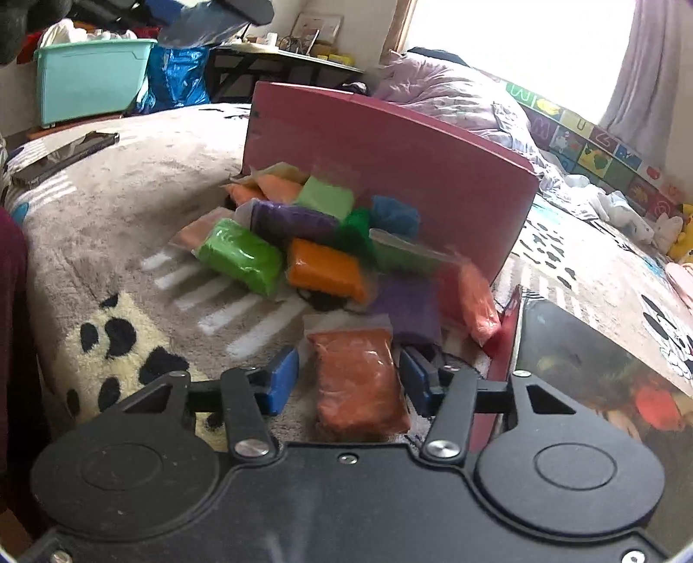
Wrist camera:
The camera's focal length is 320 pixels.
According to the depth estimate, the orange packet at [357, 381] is 11.4 centimeters from the camera.
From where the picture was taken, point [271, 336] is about 16.7 centimeters away.
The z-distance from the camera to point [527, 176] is 19.1 centimeters.
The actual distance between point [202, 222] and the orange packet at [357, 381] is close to 16.9 centimeters.
